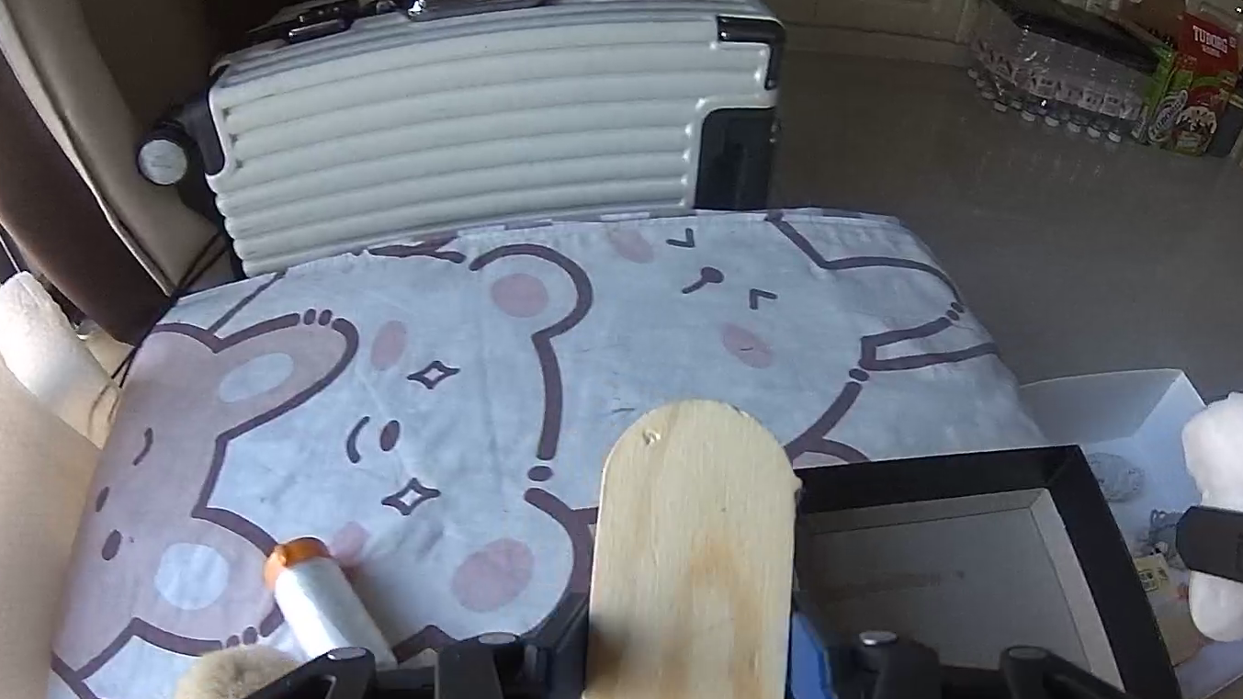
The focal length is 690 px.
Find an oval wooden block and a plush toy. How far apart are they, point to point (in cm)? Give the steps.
Oval wooden block: at (692, 548), depth ~ 13.9 cm
Plush toy: at (218, 681), depth ~ 25.0 cm
Offset in the image plane ~ 23.4 cm
Depth offset = 25.0 - 13.9 = 11.1 cm
Distance = sqrt(offset in the image plane**2 + depth offset**2) = sqrt(23.4**2 + 11.1**2) = 25.9 cm
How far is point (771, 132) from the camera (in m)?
0.547
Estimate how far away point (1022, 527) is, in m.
0.407
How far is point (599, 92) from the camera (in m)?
0.471
